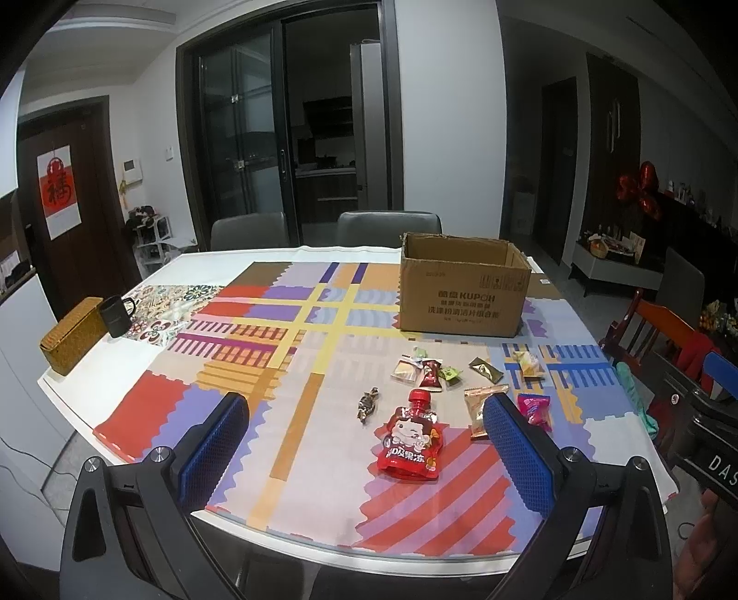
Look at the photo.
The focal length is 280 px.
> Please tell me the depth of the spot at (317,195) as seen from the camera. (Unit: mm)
around 3491 millimetres
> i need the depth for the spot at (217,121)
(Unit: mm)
around 1471 millimetres
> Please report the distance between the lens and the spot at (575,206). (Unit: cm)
around 207.9 centimetres
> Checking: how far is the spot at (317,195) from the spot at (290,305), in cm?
around 325.9 centimetres
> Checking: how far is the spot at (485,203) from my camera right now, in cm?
around 147.3 centimetres
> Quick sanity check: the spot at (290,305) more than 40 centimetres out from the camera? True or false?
true
